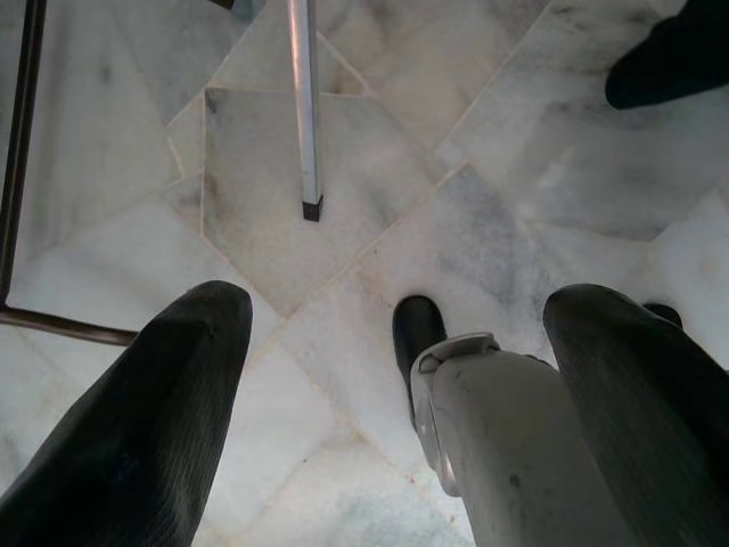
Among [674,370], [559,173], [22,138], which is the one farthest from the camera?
[559,173]

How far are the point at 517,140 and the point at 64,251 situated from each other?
0.654 meters

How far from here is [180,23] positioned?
0.638m

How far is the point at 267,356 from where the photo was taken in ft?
2.088

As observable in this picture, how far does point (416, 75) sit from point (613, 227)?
33.7 centimetres

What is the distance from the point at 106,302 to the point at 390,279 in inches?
15.88

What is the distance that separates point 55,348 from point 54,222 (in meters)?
0.179

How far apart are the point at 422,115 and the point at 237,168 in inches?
10.41

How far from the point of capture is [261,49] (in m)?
0.633

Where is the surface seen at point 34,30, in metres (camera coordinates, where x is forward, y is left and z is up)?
(0.525, 0.384, 0.277)

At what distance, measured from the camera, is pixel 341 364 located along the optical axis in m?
0.631

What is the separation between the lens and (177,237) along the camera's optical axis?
641mm

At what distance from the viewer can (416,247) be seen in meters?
0.625

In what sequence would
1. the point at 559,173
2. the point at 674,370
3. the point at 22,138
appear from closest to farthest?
1. the point at 674,370
2. the point at 22,138
3. the point at 559,173

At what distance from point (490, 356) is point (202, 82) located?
0.557 m

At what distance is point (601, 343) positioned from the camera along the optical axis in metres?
0.079

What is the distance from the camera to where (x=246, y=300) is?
0.100 meters

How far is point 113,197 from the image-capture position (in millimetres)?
644

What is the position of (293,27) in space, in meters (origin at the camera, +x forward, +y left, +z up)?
(0.385, 0.064, 0.206)

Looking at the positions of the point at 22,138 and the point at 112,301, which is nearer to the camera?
the point at 22,138

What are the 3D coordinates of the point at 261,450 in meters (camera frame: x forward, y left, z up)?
(0.639, 0.150, -0.251)

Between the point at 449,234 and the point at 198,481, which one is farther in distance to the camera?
the point at 449,234

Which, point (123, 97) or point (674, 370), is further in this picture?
point (123, 97)
